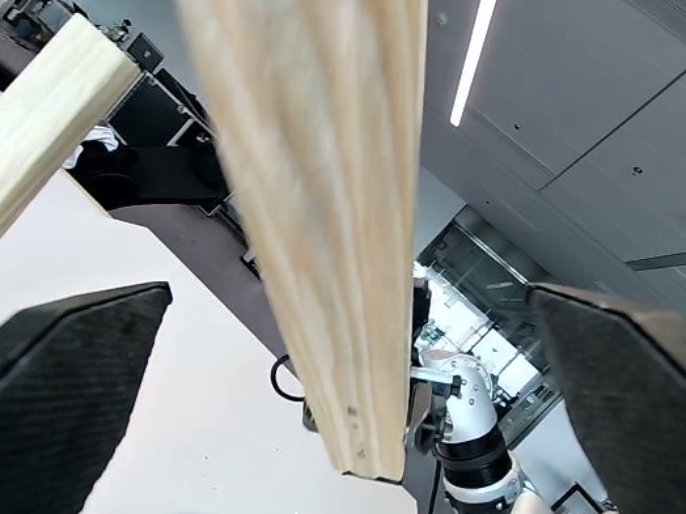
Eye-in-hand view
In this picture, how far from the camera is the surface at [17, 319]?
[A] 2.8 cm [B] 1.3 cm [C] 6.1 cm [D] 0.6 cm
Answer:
[C] 6.1 cm
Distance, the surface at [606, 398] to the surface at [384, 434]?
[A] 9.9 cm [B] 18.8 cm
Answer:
[A] 9.9 cm
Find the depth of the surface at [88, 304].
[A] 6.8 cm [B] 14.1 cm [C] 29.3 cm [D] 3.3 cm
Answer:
[A] 6.8 cm
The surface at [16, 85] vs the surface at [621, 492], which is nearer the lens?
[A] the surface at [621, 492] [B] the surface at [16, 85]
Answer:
[A] the surface at [621, 492]
